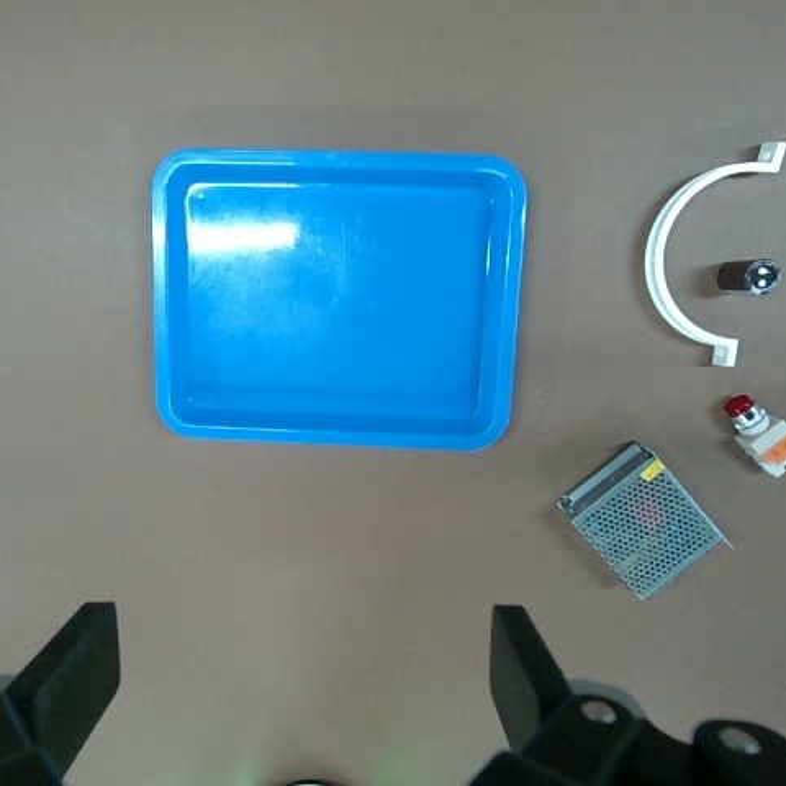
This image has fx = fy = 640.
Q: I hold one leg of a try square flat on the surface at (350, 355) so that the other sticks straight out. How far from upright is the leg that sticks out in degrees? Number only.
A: 0
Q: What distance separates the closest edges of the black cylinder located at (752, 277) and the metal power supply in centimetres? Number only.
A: 16
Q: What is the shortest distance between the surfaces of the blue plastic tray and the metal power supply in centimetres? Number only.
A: 10
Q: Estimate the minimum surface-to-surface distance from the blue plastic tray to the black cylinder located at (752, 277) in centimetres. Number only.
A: 18
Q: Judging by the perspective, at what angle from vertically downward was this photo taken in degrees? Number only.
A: 11
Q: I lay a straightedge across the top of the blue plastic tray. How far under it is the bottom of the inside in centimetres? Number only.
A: 3
